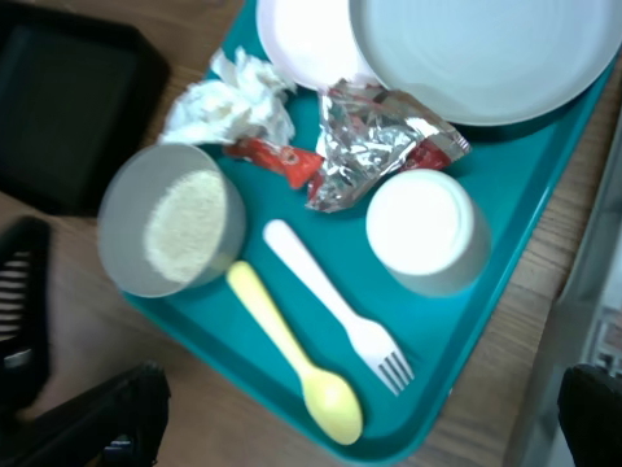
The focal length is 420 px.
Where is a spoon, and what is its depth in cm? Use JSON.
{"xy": [331, 400], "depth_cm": 29.0}
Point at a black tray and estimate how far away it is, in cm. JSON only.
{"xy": [60, 73], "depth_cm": 46.5}
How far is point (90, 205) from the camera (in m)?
0.376
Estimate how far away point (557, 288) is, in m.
0.272
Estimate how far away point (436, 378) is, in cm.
28.0
